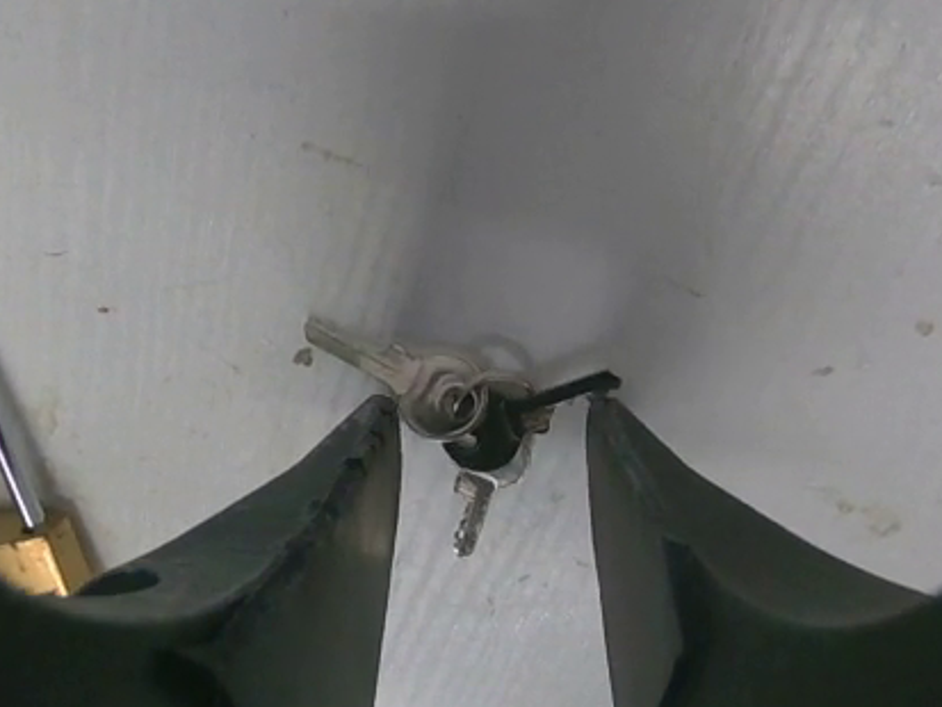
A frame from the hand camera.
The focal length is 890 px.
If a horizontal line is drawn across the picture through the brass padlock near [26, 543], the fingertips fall above it.
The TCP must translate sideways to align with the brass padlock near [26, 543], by 3.4 inches left.
